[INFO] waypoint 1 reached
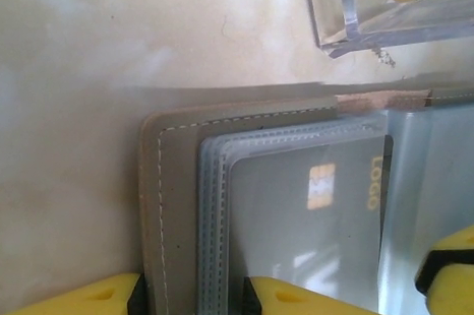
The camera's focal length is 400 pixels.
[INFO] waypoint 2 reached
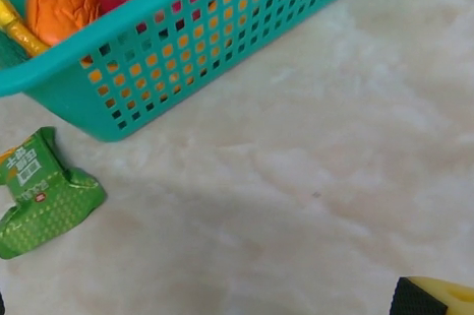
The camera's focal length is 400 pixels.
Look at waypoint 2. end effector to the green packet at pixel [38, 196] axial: 14 cm
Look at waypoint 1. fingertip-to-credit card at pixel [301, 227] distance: 3 cm
